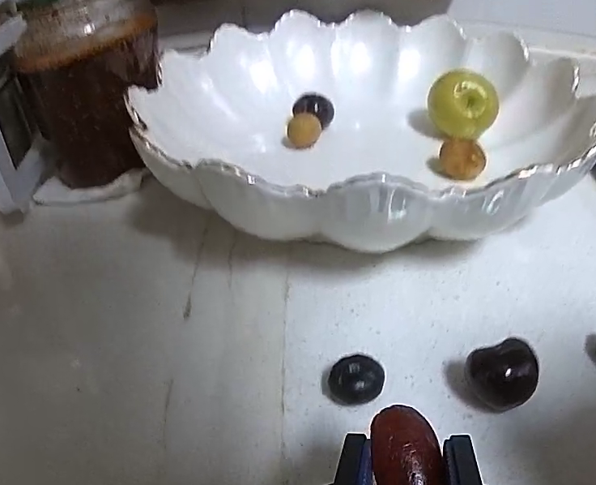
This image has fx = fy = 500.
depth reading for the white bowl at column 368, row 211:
7 inches
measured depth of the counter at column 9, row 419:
8 inches
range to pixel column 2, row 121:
11 inches
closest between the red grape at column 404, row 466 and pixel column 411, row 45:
the red grape at column 404, row 466
